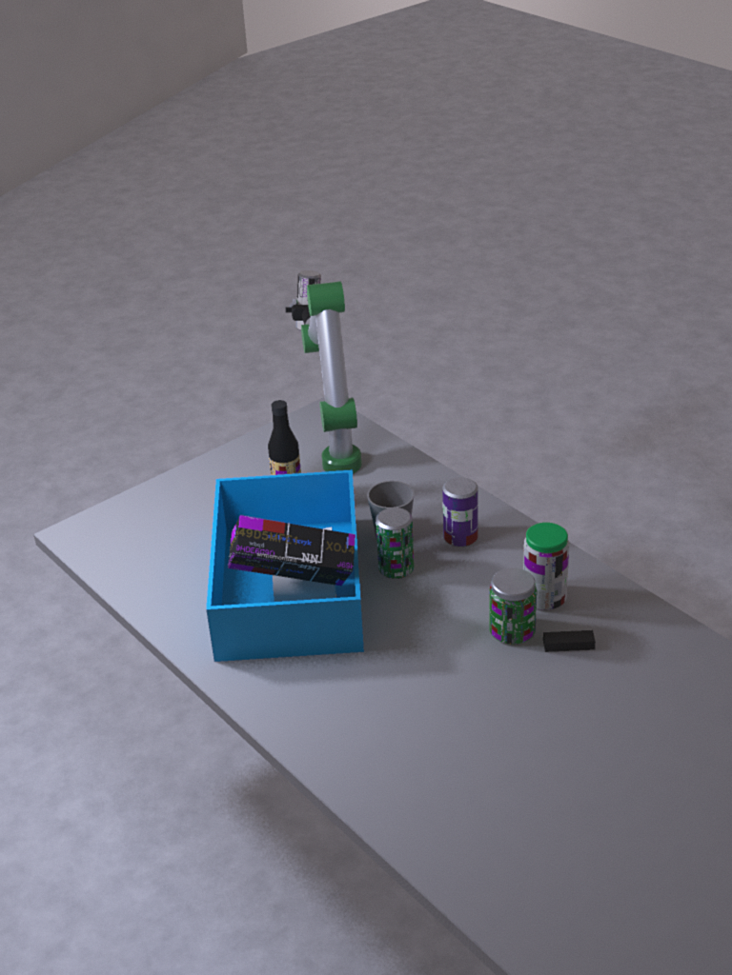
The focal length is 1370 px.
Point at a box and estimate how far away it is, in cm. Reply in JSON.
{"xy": [292, 550], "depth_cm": 231.8}
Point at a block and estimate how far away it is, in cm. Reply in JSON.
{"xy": [569, 641], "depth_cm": 233.7}
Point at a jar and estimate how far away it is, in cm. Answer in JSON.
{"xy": [547, 563], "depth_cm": 236.4}
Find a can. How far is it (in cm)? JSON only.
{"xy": [460, 511], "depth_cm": 253.8}
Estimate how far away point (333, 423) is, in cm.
272.7
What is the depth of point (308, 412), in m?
3.002
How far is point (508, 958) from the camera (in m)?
1.860
